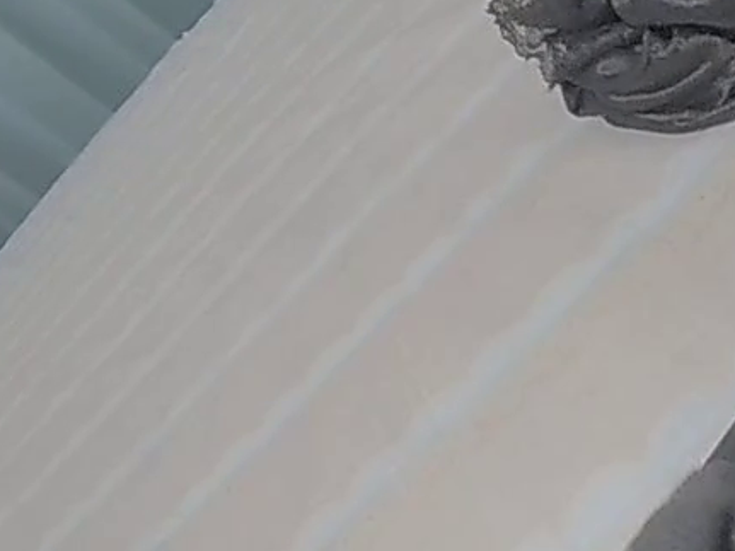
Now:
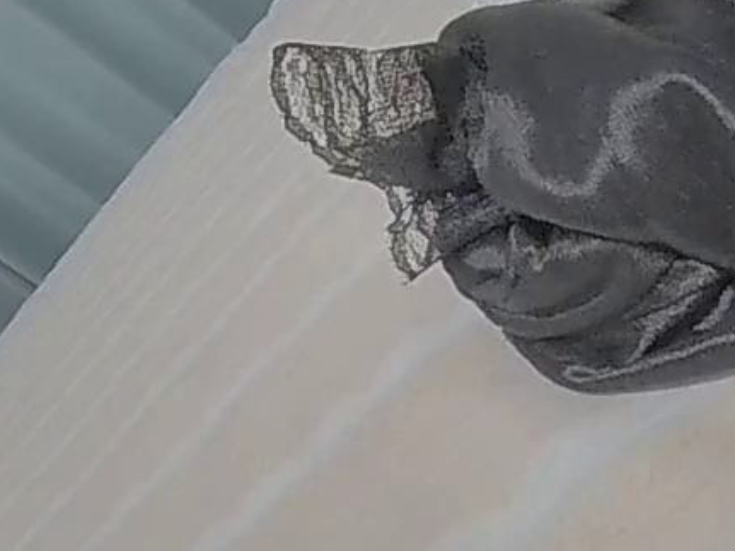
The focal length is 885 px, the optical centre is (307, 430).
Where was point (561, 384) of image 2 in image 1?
[668, 132]
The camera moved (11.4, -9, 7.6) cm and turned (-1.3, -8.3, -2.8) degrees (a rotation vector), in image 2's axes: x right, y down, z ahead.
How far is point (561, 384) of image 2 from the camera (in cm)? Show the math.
Match in image 1: (668, 132)
Lens distortion: too large to triangulate
Depth ~ 17.8 cm
